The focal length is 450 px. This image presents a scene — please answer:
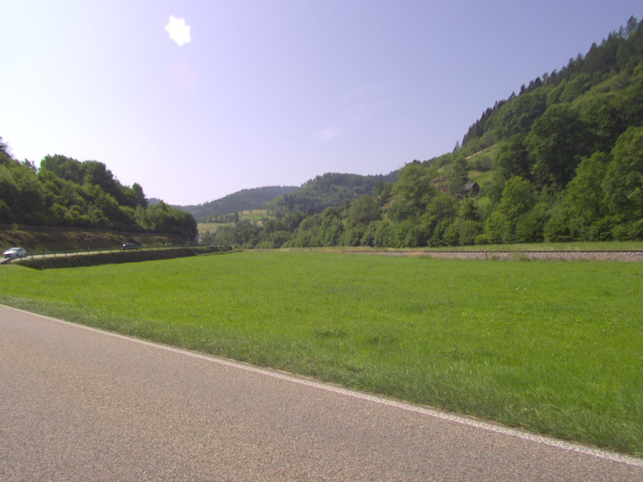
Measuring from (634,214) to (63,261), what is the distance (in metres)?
88.8

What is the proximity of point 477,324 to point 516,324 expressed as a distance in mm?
935

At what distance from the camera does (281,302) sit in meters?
18.2

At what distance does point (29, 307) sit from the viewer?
12.1 m

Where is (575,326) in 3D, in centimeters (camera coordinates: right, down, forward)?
(626, 204, 1128)

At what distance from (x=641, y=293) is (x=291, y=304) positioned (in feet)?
42.1

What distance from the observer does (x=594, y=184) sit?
78.7 meters

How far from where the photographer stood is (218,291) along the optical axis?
26156 millimetres

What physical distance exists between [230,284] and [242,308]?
544 inches

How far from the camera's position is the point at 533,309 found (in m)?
13.6

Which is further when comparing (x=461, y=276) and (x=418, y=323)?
(x=461, y=276)

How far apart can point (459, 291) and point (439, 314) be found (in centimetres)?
699

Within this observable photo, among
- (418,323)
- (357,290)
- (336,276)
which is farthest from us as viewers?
(336,276)

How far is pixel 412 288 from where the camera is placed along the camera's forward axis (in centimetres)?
2221

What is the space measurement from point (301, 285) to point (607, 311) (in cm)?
1588

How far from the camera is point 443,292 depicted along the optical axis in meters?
19.8

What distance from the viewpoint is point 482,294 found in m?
18.9

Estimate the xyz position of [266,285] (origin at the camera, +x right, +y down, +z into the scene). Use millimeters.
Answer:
(-3515, 2740, 28675)

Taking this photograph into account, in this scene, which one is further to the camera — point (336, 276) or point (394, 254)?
point (394, 254)

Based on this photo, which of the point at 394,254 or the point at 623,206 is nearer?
the point at 394,254

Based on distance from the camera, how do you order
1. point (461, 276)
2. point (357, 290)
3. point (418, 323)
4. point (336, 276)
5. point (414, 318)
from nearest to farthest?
point (418, 323), point (414, 318), point (357, 290), point (461, 276), point (336, 276)

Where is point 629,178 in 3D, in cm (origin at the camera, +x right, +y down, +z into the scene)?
(4450, -884, 6666)

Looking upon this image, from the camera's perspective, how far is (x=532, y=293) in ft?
59.7
